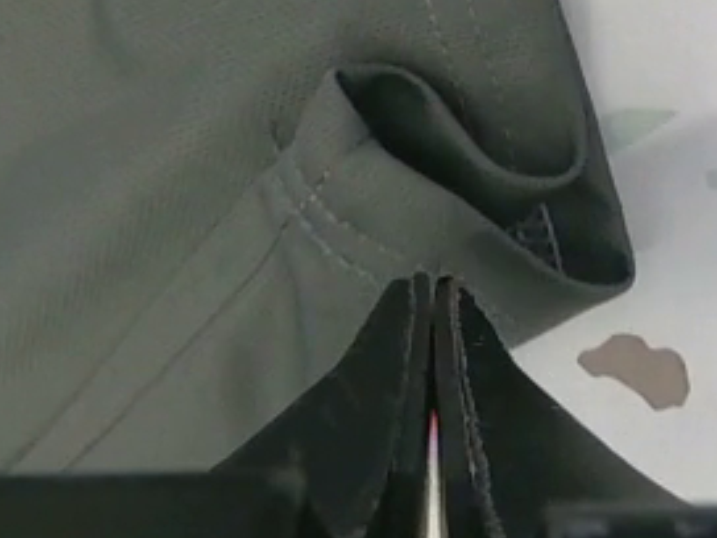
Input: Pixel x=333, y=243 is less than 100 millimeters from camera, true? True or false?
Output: False
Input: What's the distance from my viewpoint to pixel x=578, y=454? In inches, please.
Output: 3.4 inches
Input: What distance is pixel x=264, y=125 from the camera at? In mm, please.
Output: 176 millimeters
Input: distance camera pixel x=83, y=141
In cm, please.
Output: 18.6 centimeters
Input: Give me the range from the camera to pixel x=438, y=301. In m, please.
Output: 0.133 meters
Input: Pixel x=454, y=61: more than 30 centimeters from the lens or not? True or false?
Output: False
